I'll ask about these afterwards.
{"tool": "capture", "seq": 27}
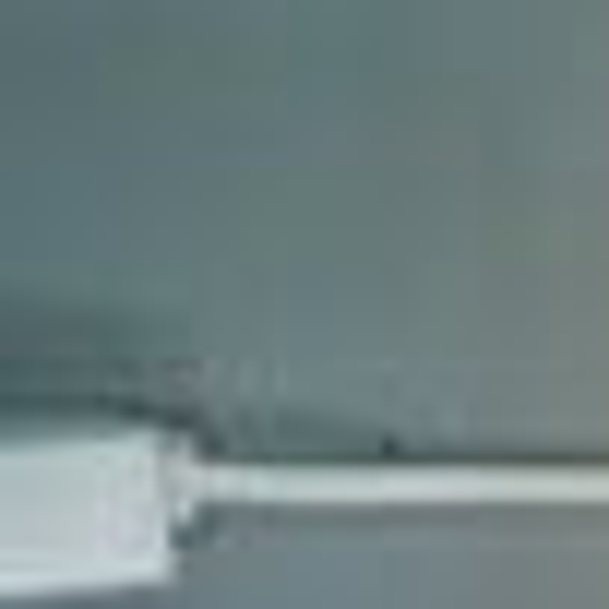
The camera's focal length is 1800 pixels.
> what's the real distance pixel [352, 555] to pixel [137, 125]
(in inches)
3.7 inches.
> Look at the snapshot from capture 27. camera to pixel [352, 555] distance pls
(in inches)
14.0 inches.
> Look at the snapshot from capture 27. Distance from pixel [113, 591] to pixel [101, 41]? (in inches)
4.3 inches.
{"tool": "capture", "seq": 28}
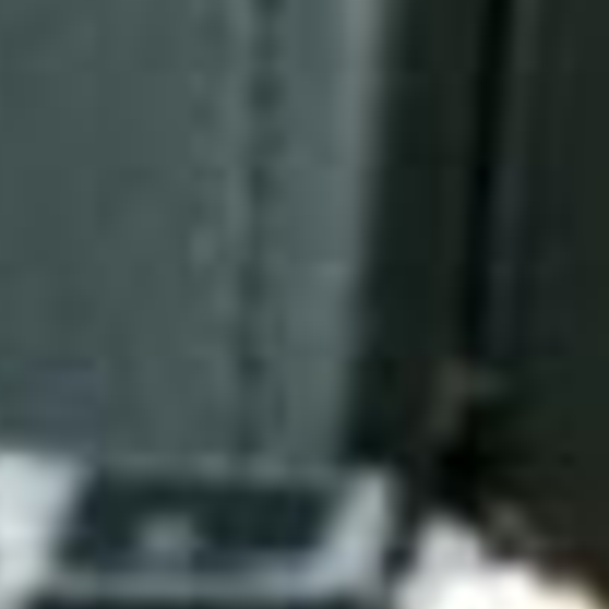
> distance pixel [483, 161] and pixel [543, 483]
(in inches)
0.5 inches.
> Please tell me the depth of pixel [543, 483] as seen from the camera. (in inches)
2.7 inches.
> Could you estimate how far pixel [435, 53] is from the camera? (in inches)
2.4 inches.
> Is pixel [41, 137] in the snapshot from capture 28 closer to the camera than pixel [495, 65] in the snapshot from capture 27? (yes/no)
Yes.
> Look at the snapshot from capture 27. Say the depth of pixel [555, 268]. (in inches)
12.9 inches.
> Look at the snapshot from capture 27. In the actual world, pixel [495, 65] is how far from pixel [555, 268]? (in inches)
1.5 inches.
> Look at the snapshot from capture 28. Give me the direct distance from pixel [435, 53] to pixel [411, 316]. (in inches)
0.4 inches.
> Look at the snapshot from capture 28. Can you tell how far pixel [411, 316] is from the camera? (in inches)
2.5 inches.
